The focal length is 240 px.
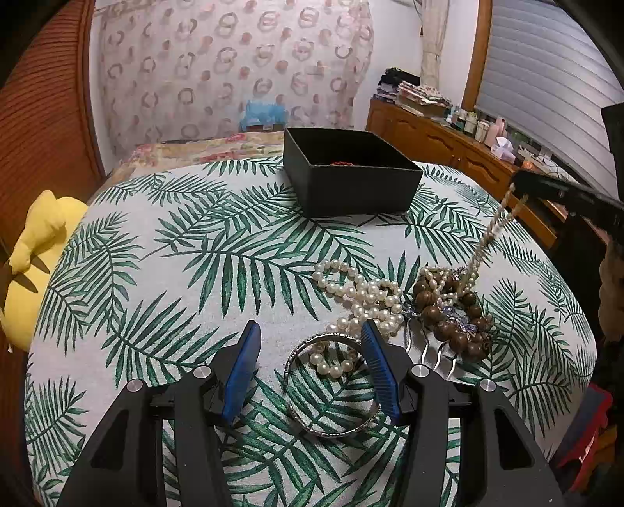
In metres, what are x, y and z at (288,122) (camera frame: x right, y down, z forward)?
(-0.202, -1.244, 1.819)

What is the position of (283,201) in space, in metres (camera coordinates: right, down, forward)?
(-0.030, -0.069, 0.253)

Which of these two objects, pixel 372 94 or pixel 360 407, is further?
pixel 372 94

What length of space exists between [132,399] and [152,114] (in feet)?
7.235

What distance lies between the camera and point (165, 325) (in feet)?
0.462

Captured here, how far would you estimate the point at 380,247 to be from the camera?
21.9cm

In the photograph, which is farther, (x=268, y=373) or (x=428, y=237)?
(x=428, y=237)

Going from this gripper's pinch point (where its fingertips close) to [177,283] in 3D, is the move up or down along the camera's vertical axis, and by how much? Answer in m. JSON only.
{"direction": "up", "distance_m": 0.021}

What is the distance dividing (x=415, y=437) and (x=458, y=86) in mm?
2274

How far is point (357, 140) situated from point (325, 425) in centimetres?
33.5

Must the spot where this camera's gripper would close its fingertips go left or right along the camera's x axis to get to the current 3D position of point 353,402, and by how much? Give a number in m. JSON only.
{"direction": "right", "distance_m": 0.025}

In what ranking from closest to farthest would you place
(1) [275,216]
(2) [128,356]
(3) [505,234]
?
(2) [128,356] < (1) [275,216] < (3) [505,234]

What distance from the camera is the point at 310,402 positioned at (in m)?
0.122

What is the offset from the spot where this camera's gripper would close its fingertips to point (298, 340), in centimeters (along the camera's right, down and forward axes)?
(-0.8, 1.3, 1.9)

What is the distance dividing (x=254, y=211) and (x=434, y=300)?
18.6cm

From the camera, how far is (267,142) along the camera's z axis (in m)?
1.160

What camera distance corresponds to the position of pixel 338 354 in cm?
14.4

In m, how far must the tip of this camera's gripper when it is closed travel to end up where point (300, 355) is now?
0.025

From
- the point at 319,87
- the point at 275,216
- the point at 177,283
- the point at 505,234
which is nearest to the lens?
the point at 177,283

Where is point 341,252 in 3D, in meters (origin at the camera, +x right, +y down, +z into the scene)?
(0.026, -0.011, 0.208)

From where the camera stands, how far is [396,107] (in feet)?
5.161

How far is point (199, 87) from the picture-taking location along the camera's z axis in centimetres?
135.6

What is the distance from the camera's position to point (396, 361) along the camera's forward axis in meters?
0.084

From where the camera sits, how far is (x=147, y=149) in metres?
0.987

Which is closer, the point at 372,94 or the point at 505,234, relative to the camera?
the point at 505,234

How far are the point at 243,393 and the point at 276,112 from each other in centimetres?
210.2

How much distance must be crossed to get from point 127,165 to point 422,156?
6.071ft
